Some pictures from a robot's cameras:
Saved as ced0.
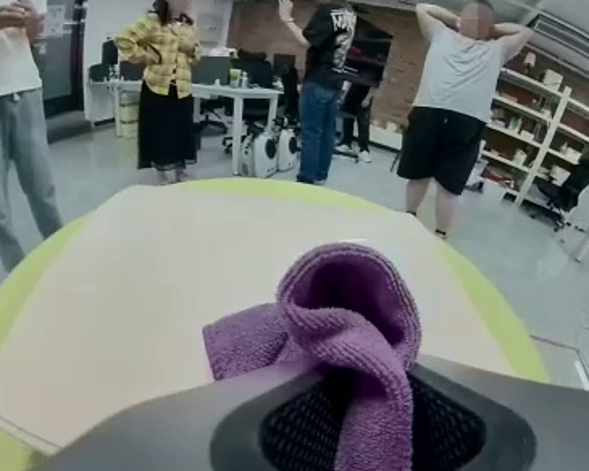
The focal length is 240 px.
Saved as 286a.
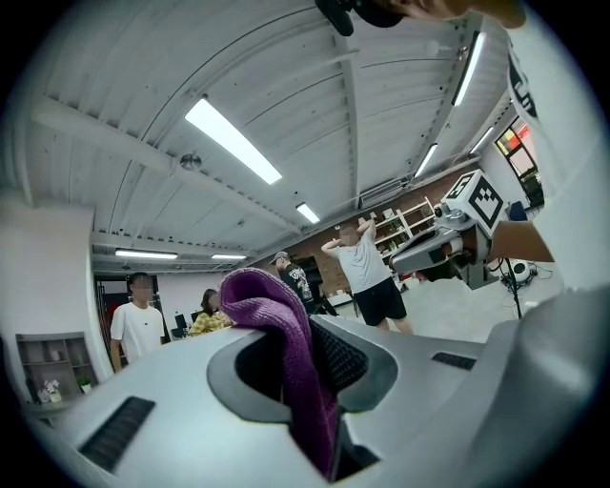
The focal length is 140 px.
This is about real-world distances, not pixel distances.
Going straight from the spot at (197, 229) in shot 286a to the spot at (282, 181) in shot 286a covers 6.4 ft.
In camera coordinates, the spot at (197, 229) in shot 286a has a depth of 8.3 ft.
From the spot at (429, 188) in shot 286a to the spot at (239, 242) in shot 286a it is 21.0 ft.
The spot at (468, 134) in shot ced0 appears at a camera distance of 3.4 ft.
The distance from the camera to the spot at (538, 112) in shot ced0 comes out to 6.8 ft.
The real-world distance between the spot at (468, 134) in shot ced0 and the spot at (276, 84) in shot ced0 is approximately 12.0 ft.
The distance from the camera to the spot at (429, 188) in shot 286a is 12.2 ft.
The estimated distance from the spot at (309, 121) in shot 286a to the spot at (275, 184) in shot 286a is 3.7 ft.
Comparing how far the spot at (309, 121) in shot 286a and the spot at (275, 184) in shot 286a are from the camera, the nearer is the spot at (309, 121) in shot 286a.
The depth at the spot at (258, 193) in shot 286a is 7.7 ft.
